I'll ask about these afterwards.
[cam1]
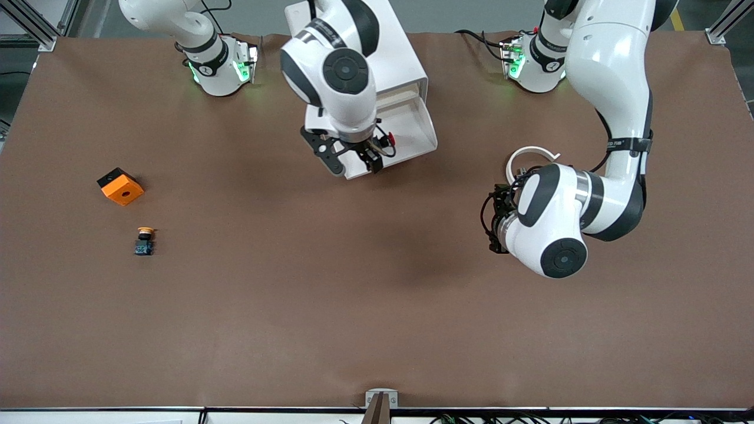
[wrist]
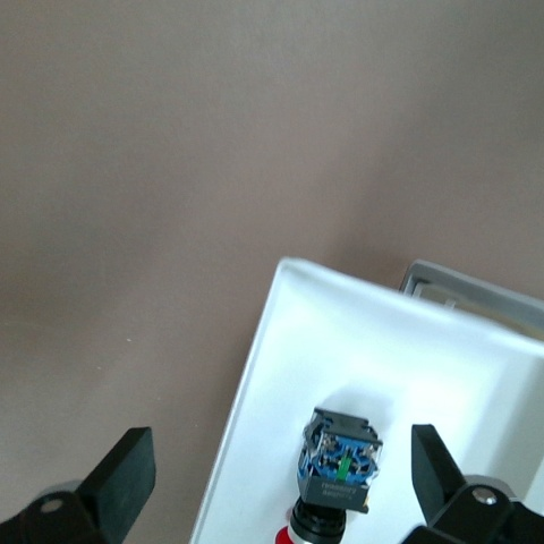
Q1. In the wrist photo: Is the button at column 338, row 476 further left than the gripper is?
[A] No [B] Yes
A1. A

